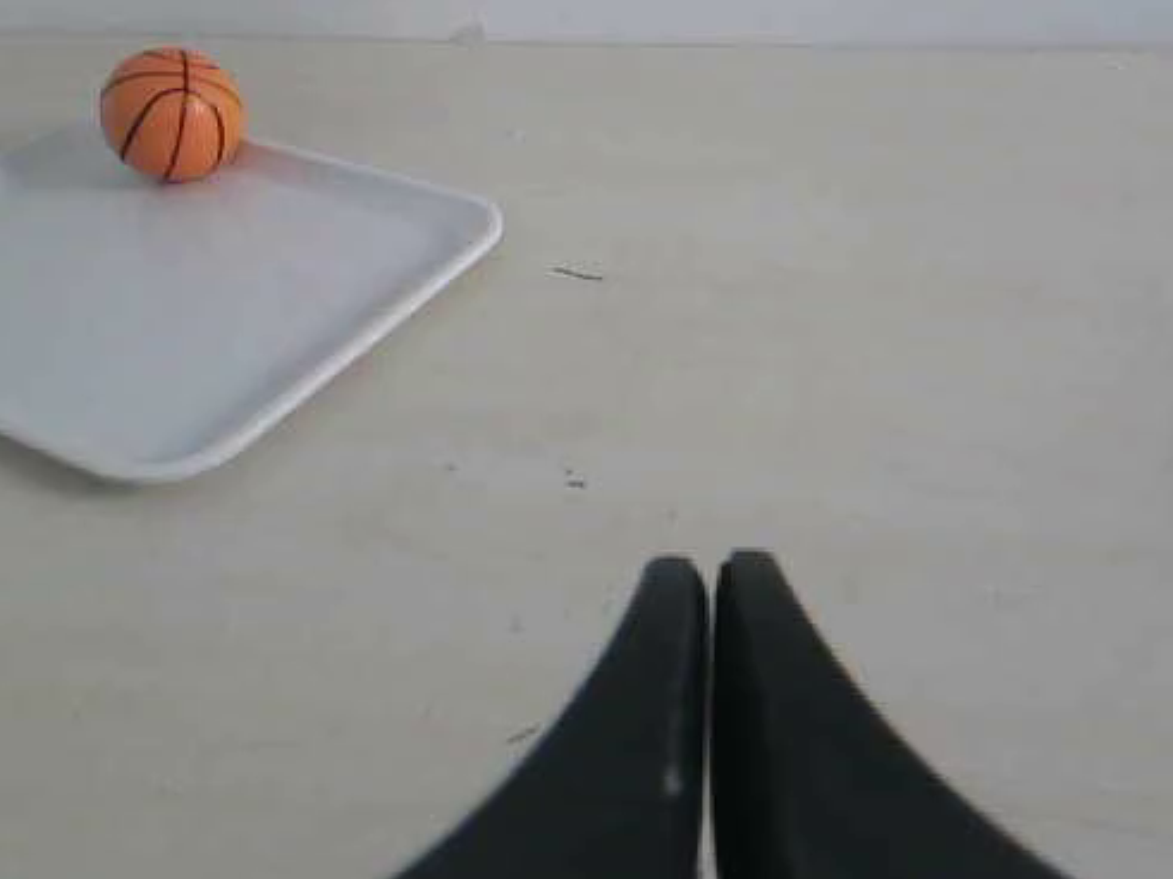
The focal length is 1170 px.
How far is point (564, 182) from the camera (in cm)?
55.1
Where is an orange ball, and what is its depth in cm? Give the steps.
Position in the image: (175, 115)
Edge pixels: (155, 47), (188, 179)
Apparent span = sqrt((188 - 155)^2 + (179 - 47)^2) = 136 px
True span: about 5.9 cm
Distance = focal length * true span / apparent span = 1170 * 5.9 / 136 = 50.8 cm
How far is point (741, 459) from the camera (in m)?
0.391
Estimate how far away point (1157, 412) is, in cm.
40.8
